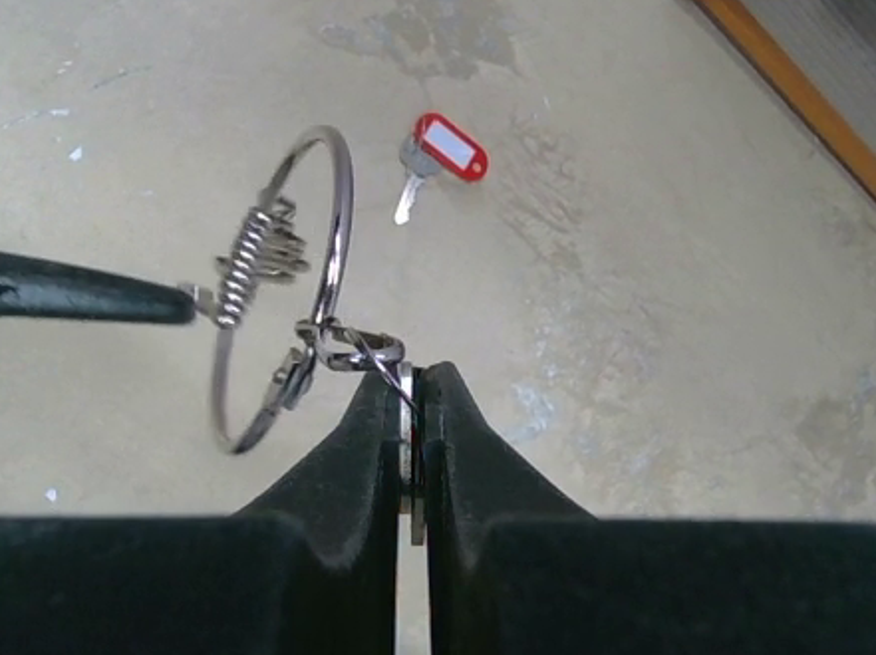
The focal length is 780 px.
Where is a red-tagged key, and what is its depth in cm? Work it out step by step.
Pixel: (457, 153)
Edges: (420, 119), (483, 174)
Span in pixels = sqrt((483 - 420)**2 + (174 - 119)**2) = 84 px
Real span ~ 4.8 cm
Distance from the camera = focal length * real span / span in pixels = 780 * 4.8 / 84 = 44.6 cm
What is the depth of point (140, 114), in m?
0.394
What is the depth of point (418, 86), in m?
0.442
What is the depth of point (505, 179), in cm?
45.6
